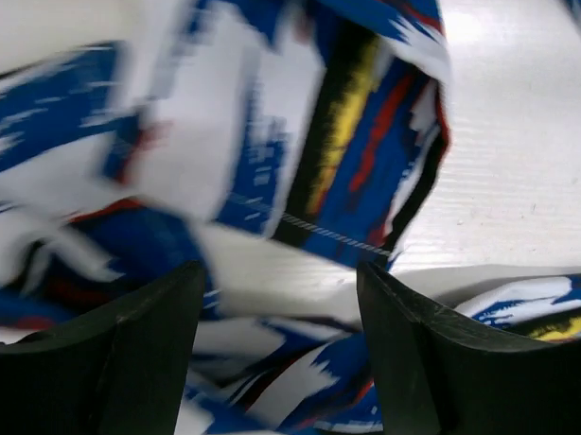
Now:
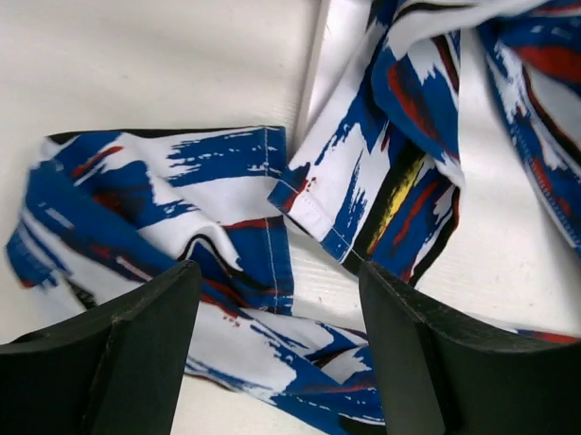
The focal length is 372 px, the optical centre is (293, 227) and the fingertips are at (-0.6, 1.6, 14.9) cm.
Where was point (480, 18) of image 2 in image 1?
out of view
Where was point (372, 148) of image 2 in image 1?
[277, 43]
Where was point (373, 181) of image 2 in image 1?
[294, 99]
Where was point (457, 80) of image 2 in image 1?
out of view
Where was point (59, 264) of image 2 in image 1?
out of view
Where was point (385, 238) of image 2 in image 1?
[336, 185]
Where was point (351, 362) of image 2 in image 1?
[307, 375]
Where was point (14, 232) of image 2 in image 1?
out of view
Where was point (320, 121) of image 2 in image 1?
[146, 16]
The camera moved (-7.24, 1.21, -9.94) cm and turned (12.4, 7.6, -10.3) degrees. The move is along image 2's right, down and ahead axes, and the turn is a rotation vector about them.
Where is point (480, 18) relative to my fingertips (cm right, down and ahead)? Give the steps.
Match in image 1: out of view, so can't triangulate
Depth ≈ 20.1 cm
Right of the camera ≈ 10.3 cm
Down from the camera ≈ -11.5 cm
From the fingertips = (right, down, depth) - fingertips = (10.3, -11.5, 20.1) - (-0.6, 1.6, 14.9) = (10.9, -13.1, 5.2) cm
If I closed now, would that point be between the fingertips? no
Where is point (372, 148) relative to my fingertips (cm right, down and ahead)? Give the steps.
Match in image 1: (277, 43)
Lens distortion: small
With the camera's turn undone = (277, 43) rotated by (-12.4, -7.6, 10.3) degrees = (254, 129)
Disparity in x = 254 - 372 = -118 px
Pixels from centre = 254 - 293 = -39 px
Depth = (focal length × move right - pixels from centre × move ahead) / disparity = (372 × (-7.24) - (-39) × (-9.94)) / (-118) = (-2693.28 - 387.66) / (-118) = -3080.94 / (-118) = 26.1 cm
Right of the camera = (x - centre x) × depth / focal length = (372 - 293) × 26.1 / 372 = 5.5 cm
Down from the camera = (y - centre y) × depth / focal length = (148 - 227) × 26.1 / 372 = -5.5 cm
From the fingertips = (right, down, depth) - fingertips = (5.5, -5.5, 26.1) - (-0.6, 1.6, 14.9) = (6.1, -7.1, 11.2) cm
If I closed now, would that point be between the fingertips? no
